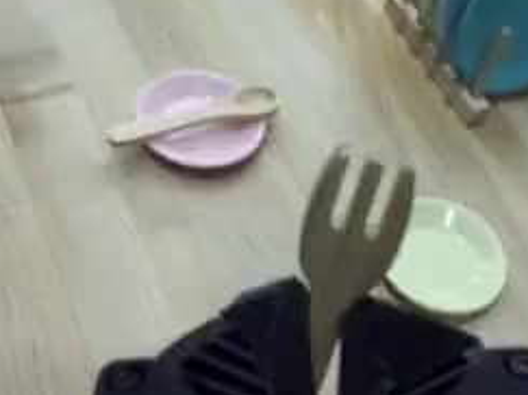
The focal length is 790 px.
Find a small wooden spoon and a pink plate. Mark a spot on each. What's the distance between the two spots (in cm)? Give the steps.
Small wooden spoon: pixel (250, 105), depth ≈ 49.4 cm
Pink plate: pixel (211, 146), depth ≈ 47.8 cm
Offset in the image plane ≈ 3.5 cm
Depth offset = 49.4 - 47.8 = 1.6 cm
Distance = sqrt(offset in the image plane^2 + depth offset^2) = sqrt(3.5^2 + 1.6^2) = 3.8 cm
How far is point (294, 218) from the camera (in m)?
0.468
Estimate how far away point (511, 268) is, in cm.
48.2
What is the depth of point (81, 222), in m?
0.435
